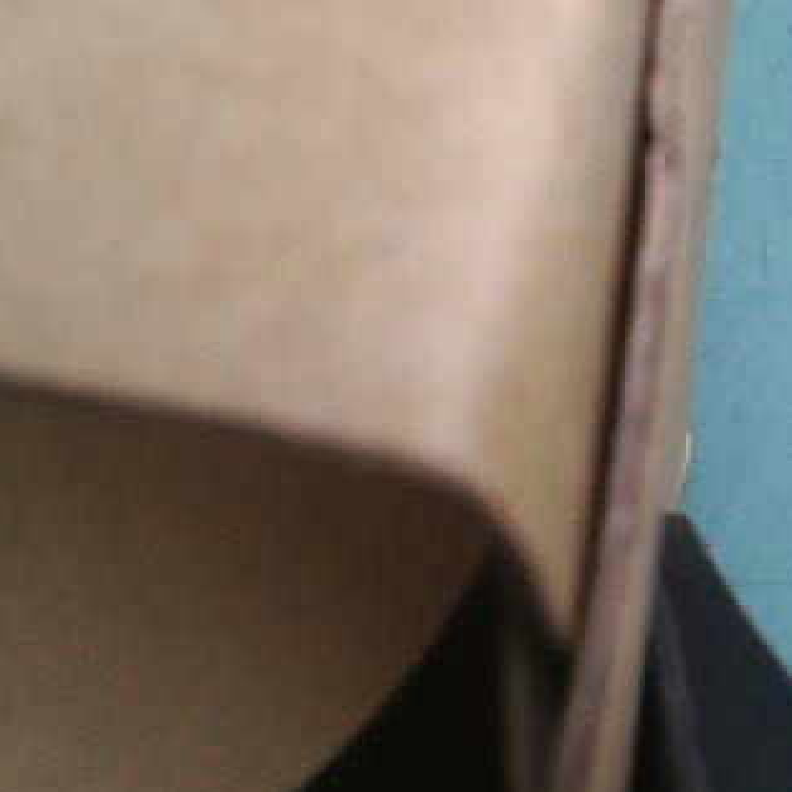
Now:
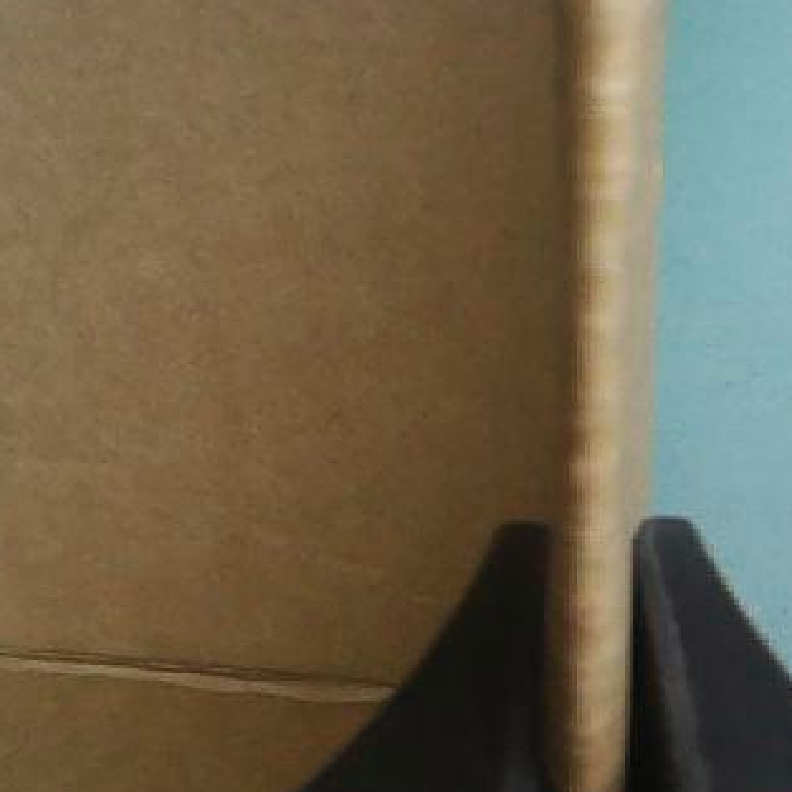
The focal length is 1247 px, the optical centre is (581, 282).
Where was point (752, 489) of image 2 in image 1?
out of view
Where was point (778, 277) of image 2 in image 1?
out of view
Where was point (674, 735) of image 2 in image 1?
on the gripper
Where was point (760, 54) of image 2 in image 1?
out of view
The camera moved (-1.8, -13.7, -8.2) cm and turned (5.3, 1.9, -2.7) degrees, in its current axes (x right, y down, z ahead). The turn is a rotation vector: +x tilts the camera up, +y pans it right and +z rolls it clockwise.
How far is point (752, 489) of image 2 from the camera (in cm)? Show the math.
Match in image 1: out of view, so can't triangulate
Depth ≈ 39.1 cm
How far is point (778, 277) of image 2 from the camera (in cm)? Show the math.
Match in image 1: out of view, so can't triangulate
Depth ≈ 41.7 cm
